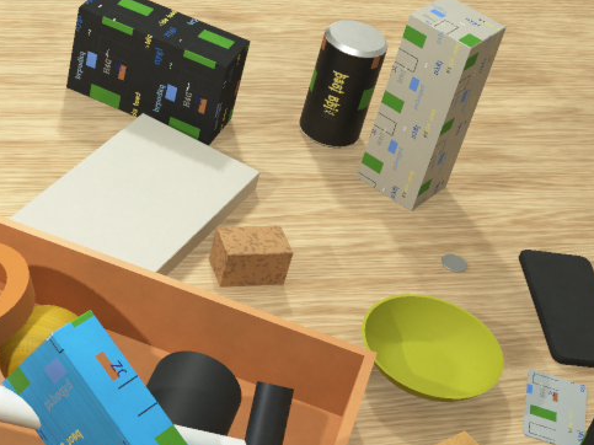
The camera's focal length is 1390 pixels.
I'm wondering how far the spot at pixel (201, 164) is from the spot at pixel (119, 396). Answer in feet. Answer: 1.5 ft.
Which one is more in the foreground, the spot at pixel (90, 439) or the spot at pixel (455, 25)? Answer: The spot at pixel (90, 439).
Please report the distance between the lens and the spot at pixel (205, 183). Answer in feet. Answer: 4.4 ft.
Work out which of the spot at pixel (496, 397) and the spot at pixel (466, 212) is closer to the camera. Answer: The spot at pixel (496, 397).
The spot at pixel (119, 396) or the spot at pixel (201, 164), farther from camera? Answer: The spot at pixel (201, 164).
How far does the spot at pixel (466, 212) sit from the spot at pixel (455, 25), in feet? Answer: 0.7 ft.
